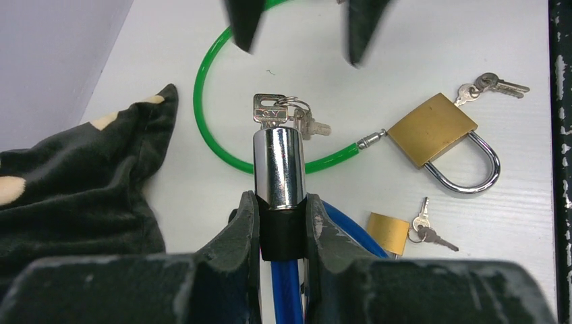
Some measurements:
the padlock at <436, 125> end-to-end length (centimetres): 9.8
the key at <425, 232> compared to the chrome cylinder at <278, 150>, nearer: chrome cylinder
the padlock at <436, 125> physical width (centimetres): 6.0
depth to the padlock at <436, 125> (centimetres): 28.2
